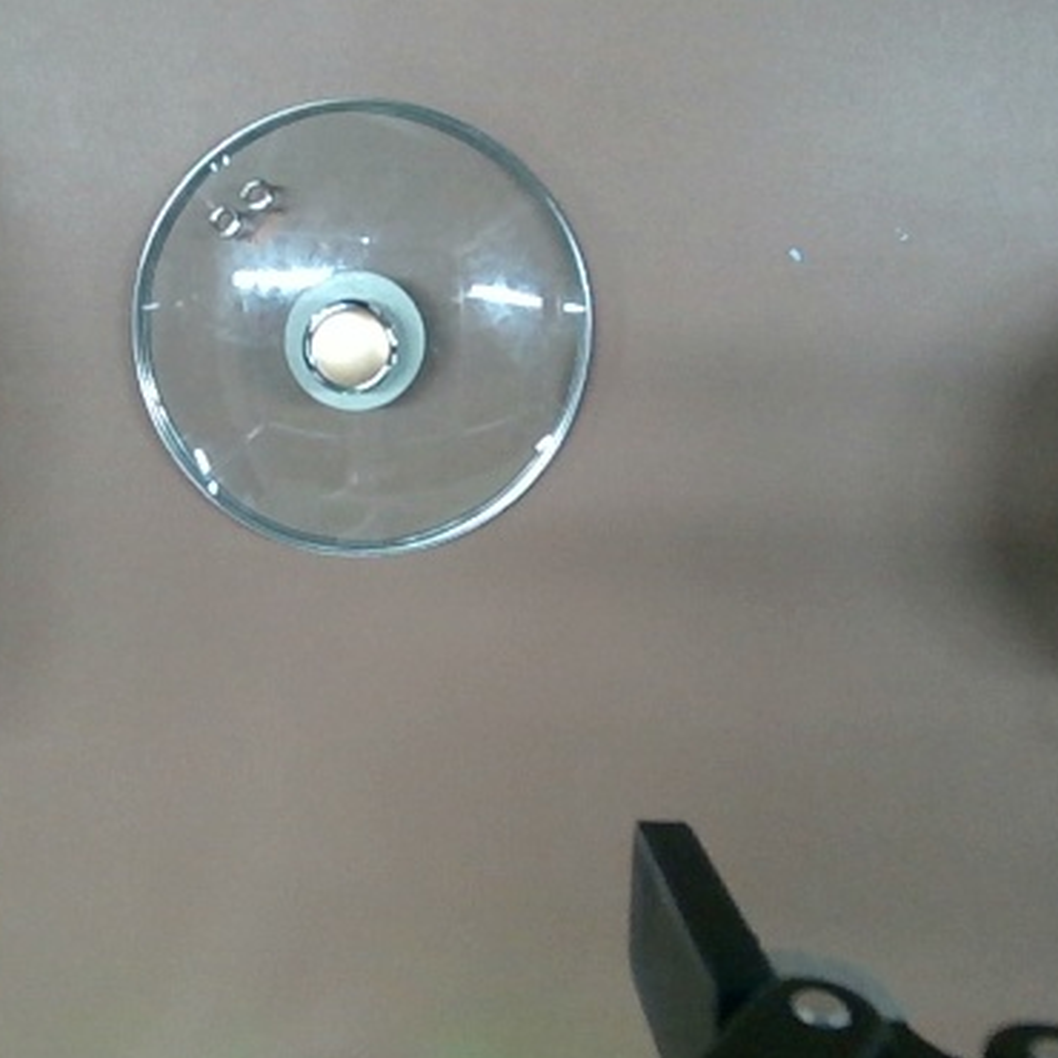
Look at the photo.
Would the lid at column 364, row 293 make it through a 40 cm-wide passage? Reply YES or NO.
YES
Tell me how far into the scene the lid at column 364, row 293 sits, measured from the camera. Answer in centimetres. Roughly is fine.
54 cm
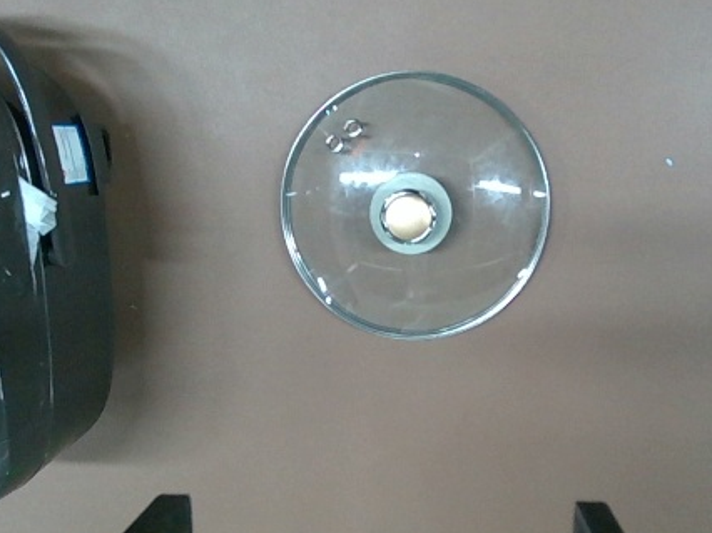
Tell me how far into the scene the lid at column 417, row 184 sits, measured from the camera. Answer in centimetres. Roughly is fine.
54 cm
